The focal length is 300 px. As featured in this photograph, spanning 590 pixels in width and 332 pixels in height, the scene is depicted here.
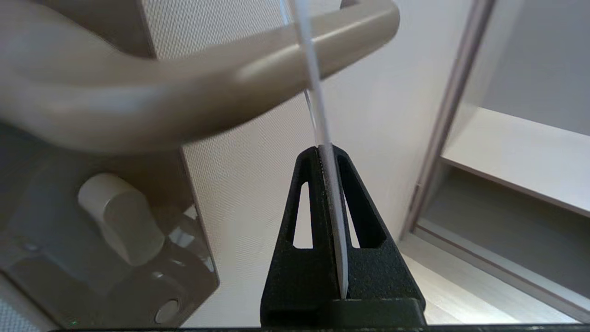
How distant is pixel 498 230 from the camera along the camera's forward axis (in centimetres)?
109.2

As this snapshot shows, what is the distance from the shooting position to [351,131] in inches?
15.91

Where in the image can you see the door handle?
[194, 87]

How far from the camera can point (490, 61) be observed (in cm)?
92.6

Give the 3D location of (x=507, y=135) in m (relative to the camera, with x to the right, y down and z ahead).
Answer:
(0.729, -0.120, 1.015)

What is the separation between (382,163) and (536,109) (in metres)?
0.853

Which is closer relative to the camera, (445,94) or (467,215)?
(445,94)

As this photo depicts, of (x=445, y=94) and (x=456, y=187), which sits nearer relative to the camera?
(x=445, y=94)

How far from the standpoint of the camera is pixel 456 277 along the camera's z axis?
3.343 ft

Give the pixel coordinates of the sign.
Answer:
(318, 106)

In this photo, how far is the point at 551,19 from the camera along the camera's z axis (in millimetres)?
879

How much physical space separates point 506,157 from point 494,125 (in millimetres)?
155

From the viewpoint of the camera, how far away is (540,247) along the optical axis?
1031 mm

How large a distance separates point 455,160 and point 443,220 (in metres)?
0.314

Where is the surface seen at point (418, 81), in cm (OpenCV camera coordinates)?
(23.8, -17.3, 57.5)

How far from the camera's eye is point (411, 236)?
115.9 centimetres

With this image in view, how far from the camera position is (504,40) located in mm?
941

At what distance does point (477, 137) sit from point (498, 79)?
0.225 metres

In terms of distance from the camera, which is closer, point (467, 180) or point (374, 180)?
point (374, 180)

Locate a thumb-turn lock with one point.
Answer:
(120, 221)
